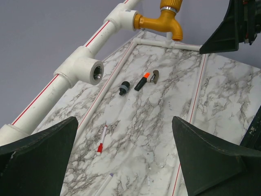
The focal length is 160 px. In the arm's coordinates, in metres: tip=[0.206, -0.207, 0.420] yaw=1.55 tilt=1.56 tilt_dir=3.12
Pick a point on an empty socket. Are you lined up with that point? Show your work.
Empty socket: pixel (95, 73)
Going straight down, the gripper lands at: (148, 194)
Error right in the picture ≈ -0.052 m
Error up in the picture ≈ 0.106 m
Picture right, in the arm's axes = (cos(yaw), sin(yaw)) = (cos(1.55), sin(1.55)) = (0.021, 1.000)
Picture up, in the arm's axes = (-sin(yaw), cos(yaw)) = (-1.000, 0.021)
Move = error right * picture right + error up * picture up = -0.052 * (0.021, 1.000) + 0.106 * (-1.000, 0.021) = (-0.107, -0.050) m
Goal = tip + move = (0.206, -0.207) + (-0.107, -0.050) = (0.099, -0.257) m
Length of the move = sqrt((-0.107)^2 + (-0.050)^2) = 0.118 m
Lined up (within 0.02 m)? 0.118 >= 0.02, so no
